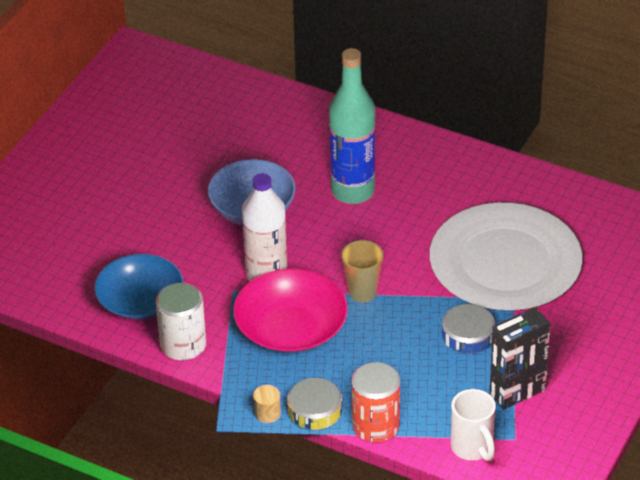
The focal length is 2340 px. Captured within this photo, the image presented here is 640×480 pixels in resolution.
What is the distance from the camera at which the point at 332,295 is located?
12.511 ft

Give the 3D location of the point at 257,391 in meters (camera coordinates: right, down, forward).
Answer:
(-0.098, 0.236, 3.646)

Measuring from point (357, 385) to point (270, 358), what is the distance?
23.8 cm

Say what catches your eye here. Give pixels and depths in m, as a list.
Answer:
- bowl [239,186]: 4.024 m
- box [519,358]: 3.601 m

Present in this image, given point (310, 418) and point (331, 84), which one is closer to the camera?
point (310, 418)

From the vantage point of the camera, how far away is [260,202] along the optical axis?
375.6cm

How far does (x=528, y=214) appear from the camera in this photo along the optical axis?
3.96m

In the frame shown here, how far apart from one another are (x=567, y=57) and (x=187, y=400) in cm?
137.0

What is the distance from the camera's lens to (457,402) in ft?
11.74

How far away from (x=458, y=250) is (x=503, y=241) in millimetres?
80

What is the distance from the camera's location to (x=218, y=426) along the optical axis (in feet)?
11.99

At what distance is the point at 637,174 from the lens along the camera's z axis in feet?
17.18

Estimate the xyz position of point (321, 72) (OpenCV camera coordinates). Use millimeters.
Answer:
(3, -388, 5418)

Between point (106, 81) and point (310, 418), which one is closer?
point (310, 418)

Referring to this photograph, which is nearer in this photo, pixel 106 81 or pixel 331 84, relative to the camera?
pixel 106 81

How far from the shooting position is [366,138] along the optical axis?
3914 millimetres

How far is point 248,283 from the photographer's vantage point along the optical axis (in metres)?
3.82

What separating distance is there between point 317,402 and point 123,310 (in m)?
0.40
